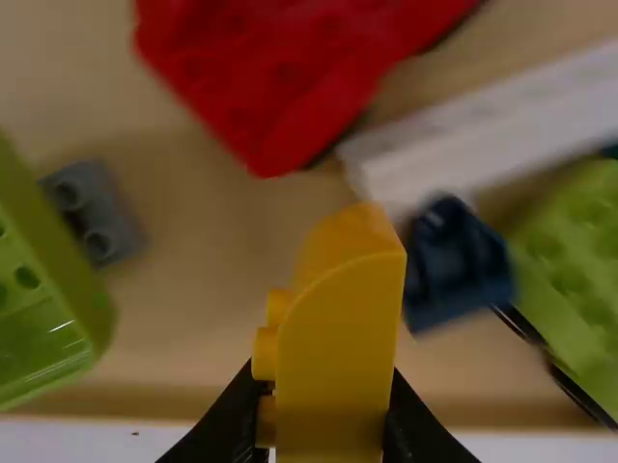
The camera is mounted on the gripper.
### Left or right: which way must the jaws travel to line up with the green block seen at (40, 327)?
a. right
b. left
b.

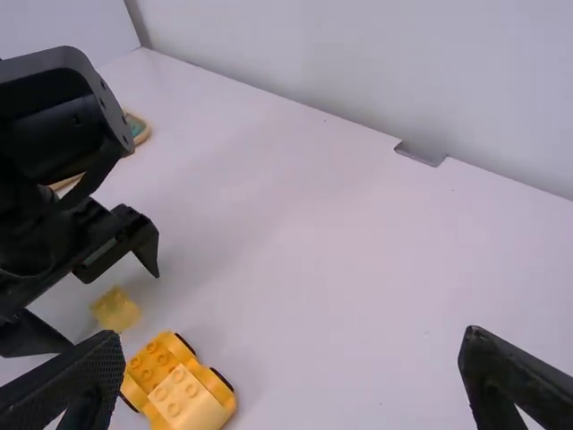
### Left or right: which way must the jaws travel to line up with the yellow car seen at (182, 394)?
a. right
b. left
b.

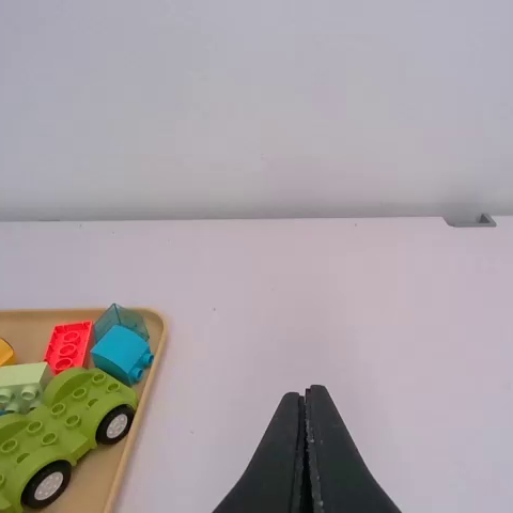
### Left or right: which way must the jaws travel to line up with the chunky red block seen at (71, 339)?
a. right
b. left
b.

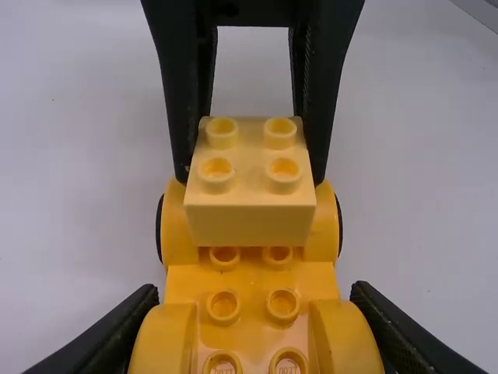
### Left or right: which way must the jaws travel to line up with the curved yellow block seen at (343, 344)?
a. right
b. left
a.

